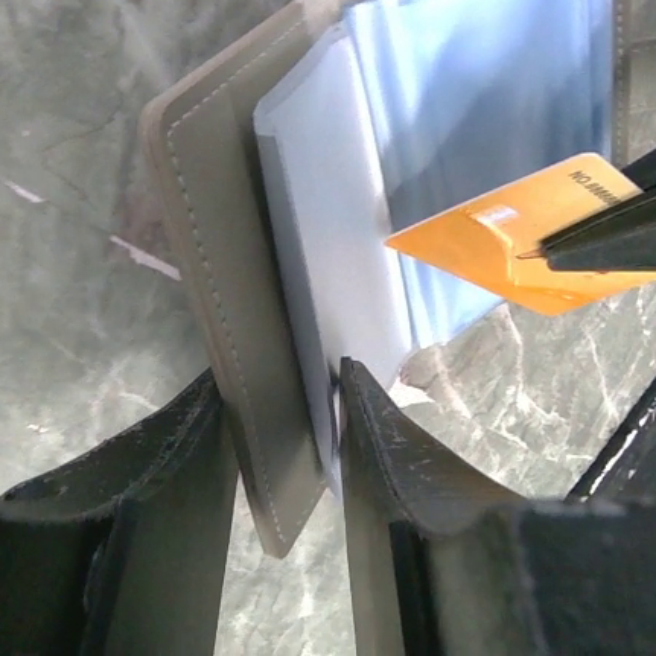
The taupe-grey card holder near (197, 122) would vanish from the frame earliest under a pan in which direction, left or right?
Right.
Suppose two copies of the orange card near (478, 241) slid sideways at the same speed in opposite directions. Which way, right or left, is the one that exits the photo last going?
Left.
